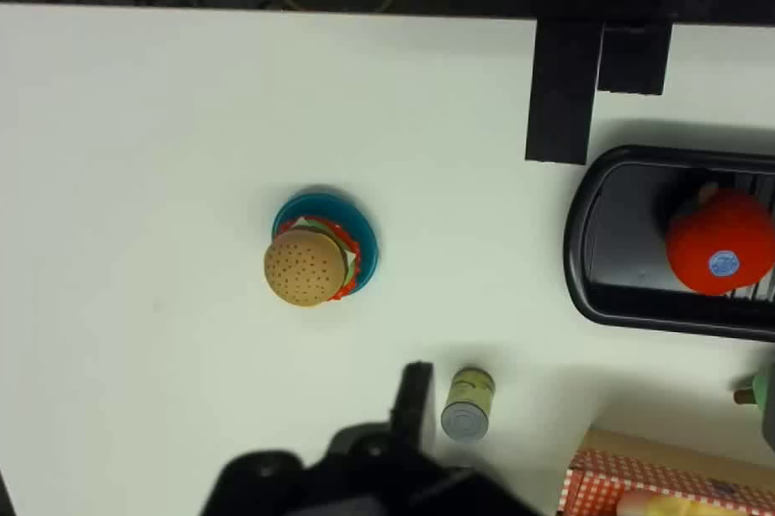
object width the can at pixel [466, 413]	4 cm
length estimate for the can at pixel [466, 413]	7 cm
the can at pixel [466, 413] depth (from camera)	55 cm
